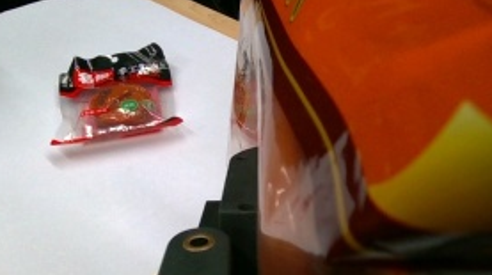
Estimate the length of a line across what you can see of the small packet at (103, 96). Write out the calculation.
True size: about 11.3 cm
Edge pixels: (62, 103), (168, 86)
Size in the image = sqrt((168 - 62)^2 + (103 - 86)^2) = 107 px
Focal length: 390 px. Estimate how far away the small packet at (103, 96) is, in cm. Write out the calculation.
Depth = focal length * true size / size in the image = 390 * 11.3 / 107 = 41.2 cm
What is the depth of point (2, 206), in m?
0.307
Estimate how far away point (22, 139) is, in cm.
36.5
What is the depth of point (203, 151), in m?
0.366
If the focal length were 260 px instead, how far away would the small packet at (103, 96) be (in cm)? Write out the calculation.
Depth = focal length * true size / size in the image = 260 * 11.3 / 107 = 27.5 cm
